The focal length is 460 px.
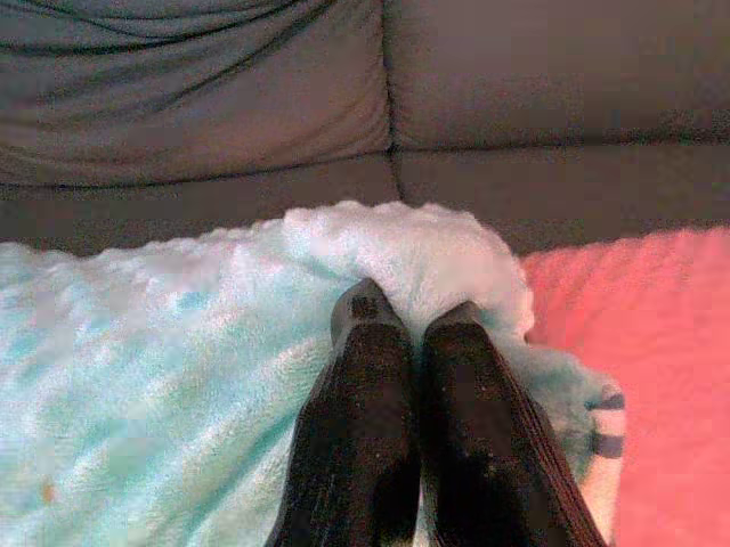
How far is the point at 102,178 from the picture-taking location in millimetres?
470

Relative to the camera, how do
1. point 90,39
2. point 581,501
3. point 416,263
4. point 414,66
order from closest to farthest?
point 581,501
point 416,263
point 90,39
point 414,66

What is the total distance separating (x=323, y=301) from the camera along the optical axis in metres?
0.104

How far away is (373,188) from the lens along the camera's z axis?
503 millimetres

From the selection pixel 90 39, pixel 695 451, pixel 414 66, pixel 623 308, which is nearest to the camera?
pixel 695 451

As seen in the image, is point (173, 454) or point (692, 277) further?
point (692, 277)

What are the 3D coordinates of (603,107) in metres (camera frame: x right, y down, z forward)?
(0.275, -0.184, 0.524)

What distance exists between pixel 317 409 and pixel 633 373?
11.52 inches

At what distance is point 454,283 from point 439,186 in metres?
0.434

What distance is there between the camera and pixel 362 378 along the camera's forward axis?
2.56 inches

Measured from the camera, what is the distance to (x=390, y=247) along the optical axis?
0.095 m

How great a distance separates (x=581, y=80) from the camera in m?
0.507

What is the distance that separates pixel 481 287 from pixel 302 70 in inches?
17.19

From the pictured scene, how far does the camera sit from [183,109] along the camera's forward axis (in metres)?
0.455

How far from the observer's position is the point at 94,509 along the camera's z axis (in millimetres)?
96

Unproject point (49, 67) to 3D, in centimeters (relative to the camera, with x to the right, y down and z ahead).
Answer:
(-29.4, -18.6, 42.3)

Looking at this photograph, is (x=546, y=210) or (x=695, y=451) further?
(x=546, y=210)

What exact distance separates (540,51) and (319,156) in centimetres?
26.5

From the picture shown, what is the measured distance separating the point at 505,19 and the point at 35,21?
0.451 m

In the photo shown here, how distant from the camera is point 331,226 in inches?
4.21

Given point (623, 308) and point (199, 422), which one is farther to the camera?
point (623, 308)

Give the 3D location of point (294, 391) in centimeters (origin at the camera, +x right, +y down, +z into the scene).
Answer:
(-1.5, 2.6, 9.7)

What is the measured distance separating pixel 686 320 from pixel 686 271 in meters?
0.048
